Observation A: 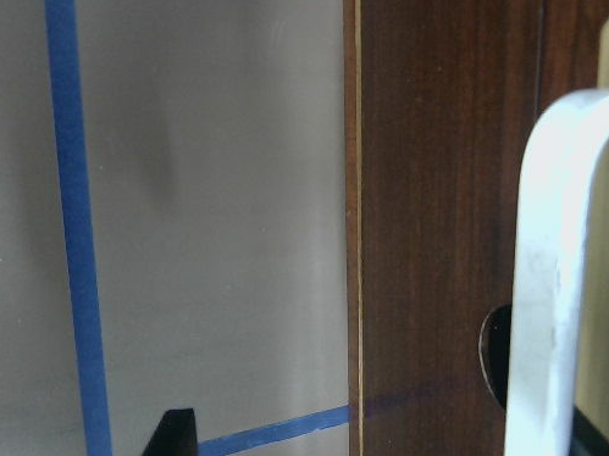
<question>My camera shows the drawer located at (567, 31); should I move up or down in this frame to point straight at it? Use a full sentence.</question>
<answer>Pointing the TCP at the drawer located at (567, 31) means moving it in the image up.</answer>
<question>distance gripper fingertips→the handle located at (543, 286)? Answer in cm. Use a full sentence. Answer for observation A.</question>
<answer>The Euclidean distance from the gripper fingertips to the handle located at (543, 286) is 6.9 centimeters.</answer>
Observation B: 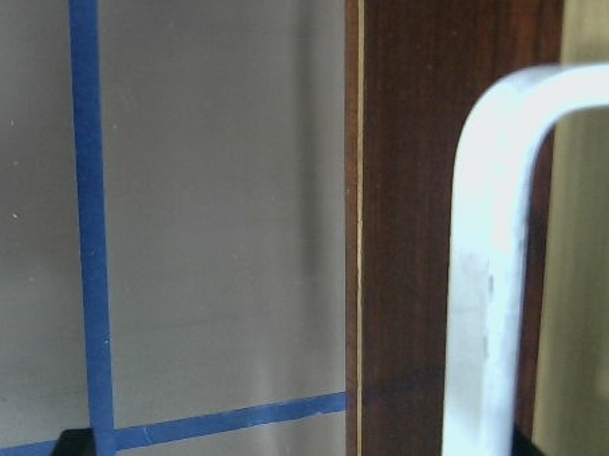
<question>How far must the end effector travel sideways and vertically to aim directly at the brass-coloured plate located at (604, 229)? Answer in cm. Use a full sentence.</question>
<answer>Before approaching the brass-coloured plate located at (604, 229), the arm must first move 7.2 centimeters to the right and 5.6 centimeters up.</answer>
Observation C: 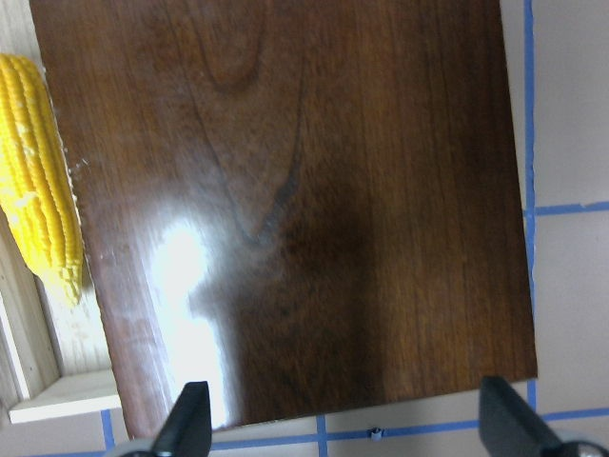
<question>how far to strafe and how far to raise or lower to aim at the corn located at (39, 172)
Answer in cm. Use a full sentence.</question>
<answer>In the plane at right angles to the fingers, the tool must move to align with the corn located at (39, 172) by 19.6 centimeters to the left and 8.0 centimeters up.</answer>
